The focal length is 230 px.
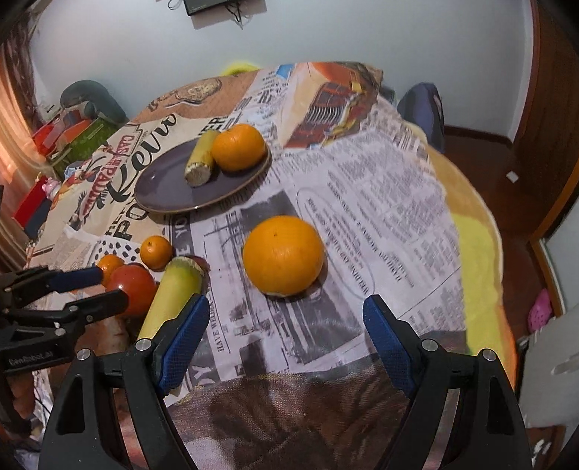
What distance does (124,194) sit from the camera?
0.304m

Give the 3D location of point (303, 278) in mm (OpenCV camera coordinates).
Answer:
(9, 30, 158)

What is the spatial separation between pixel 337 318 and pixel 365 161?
19.1 cm

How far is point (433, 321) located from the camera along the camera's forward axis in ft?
0.462

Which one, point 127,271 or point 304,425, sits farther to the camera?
point 127,271

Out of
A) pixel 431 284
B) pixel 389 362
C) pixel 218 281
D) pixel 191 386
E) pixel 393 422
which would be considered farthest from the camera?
pixel 218 281

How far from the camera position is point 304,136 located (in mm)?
322

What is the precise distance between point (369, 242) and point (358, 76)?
45.7 cm

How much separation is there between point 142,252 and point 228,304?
104mm

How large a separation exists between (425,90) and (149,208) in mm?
1389

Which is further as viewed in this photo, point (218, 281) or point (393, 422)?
point (218, 281)

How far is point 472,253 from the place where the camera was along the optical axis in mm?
182

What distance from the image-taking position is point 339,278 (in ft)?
0.582

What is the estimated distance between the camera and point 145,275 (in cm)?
16.8

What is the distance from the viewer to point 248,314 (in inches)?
6.73

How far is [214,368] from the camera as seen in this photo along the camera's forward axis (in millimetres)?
145

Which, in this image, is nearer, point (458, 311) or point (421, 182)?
point (458, 311)

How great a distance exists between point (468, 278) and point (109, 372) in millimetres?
256

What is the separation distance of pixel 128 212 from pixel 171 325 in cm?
26.2

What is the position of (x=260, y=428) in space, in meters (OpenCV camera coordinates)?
(-0.019, 0.130, 0.113)

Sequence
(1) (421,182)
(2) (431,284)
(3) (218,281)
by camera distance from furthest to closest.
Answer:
(1) (421,182) → (3) (218,281) → (2) (431,284)

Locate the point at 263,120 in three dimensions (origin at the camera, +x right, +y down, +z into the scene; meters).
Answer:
(-0.045, -0.208, 0.380)

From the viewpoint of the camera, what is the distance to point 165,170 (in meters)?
0.305
